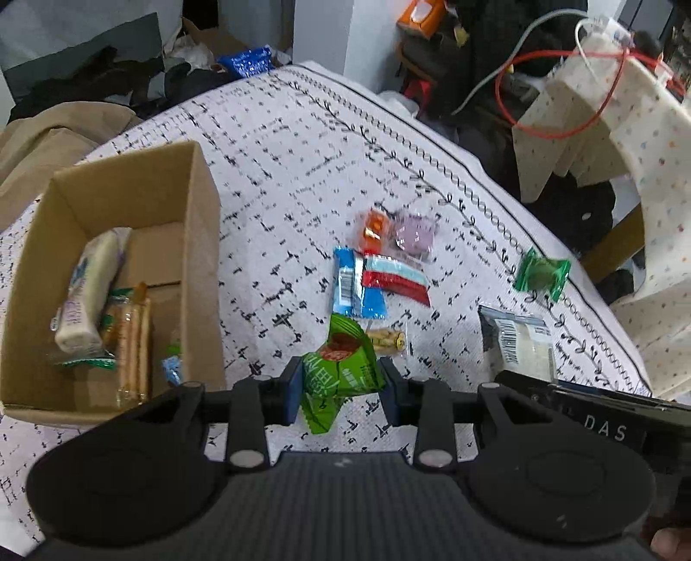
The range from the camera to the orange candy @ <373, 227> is 0.268 m.
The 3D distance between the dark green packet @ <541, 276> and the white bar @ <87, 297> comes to 0.403 m.
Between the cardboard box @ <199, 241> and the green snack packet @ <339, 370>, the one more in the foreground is the green snack packet.
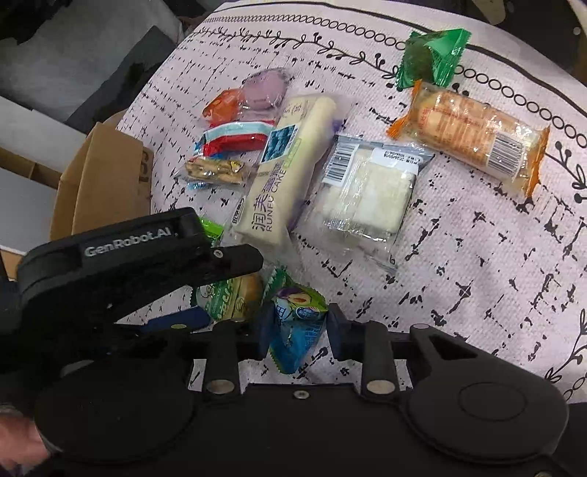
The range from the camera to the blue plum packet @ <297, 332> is 0.129 m.
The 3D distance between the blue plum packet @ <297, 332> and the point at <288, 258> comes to 0.056 m.
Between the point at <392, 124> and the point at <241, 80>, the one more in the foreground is the point at <392, 124>.
